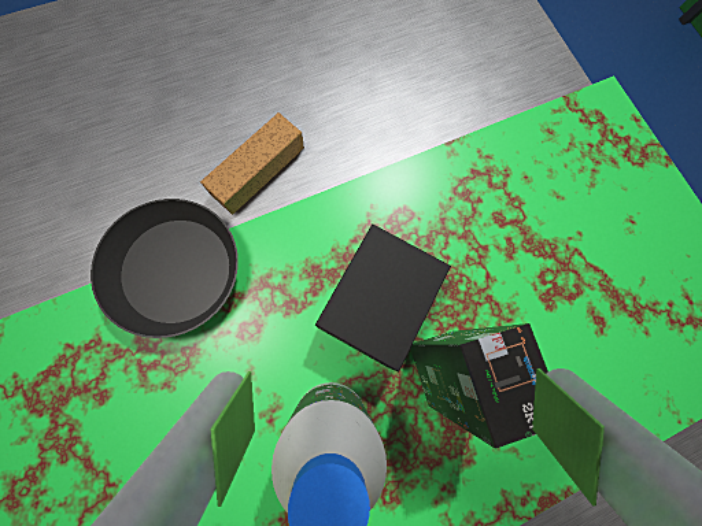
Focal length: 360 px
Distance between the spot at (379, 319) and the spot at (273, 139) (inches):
7.0in
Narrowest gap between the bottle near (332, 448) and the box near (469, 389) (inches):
2.0in
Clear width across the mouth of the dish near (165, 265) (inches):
4.3in
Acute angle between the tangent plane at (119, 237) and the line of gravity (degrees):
30°
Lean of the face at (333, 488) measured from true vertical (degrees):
90°
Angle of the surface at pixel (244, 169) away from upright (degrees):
90°
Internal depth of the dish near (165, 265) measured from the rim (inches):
0.7in
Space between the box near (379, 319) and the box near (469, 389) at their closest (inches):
0.3in
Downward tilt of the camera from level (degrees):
77°
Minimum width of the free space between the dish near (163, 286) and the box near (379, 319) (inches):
2.8in
